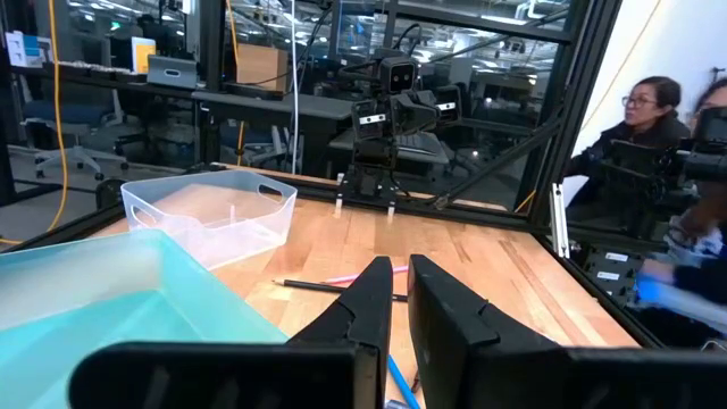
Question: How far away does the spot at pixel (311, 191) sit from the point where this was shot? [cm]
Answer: 76.6 cm.

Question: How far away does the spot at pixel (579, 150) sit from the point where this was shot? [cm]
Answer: 78.5 cm.

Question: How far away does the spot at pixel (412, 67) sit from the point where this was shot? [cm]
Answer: 59.7 cm.

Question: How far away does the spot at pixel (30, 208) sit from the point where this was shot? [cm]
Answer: 239.5 cm.

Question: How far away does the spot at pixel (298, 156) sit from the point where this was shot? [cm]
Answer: 112.7 cm.

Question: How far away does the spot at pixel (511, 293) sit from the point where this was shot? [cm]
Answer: 51.2 cm.

